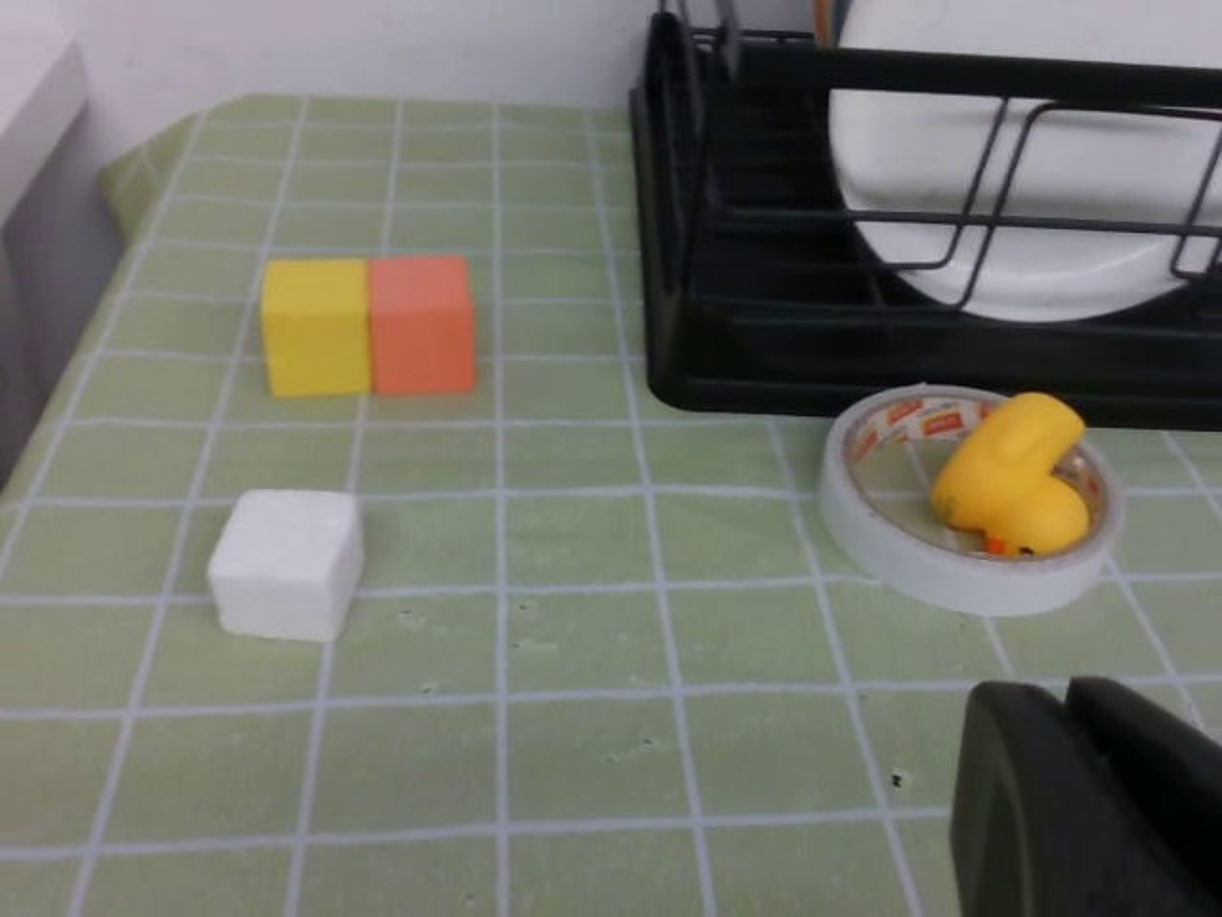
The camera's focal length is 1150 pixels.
**Question:** Can you estimate how wide the white cube actually is?
1: 45 mm
2: 27 mm
3: 16 mm
4: 74 mm
**Answer:** 1

**Question:** What depth would a depth sensor at the camera report for the plate?
1: 1367 mm
2: 783 mm
3: 449 mm
**Answer:** 3

**Question:** How far away does the white cube sit from the point where this was shot?
1: 706 mm
2: 331 mm
**Answer:** 2

**Question:** I want to know how far the yellow duck is from the camera.
1: 214 mm
2: 123 mm
3: 370 mm
**Answer:** 3

